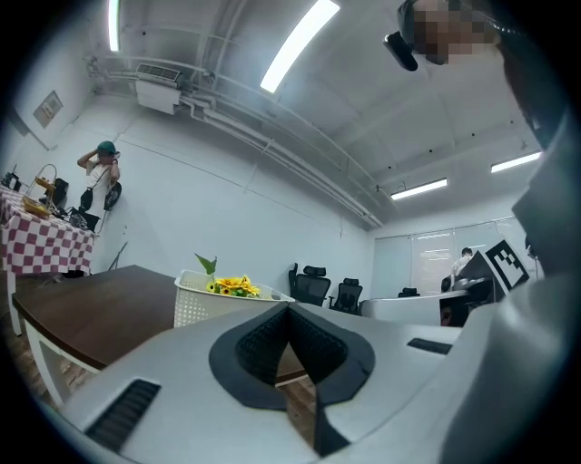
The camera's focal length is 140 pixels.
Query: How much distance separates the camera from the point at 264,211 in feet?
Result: About 7.4 ft
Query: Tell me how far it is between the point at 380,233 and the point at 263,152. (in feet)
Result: About 12.0 ft
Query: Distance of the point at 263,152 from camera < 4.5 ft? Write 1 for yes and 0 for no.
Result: 0
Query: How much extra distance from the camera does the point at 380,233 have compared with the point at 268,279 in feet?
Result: About 4.7 ft
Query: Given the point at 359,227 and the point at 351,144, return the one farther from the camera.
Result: The point at 359,227
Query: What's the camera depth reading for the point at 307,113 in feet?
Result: About 6.8 ft
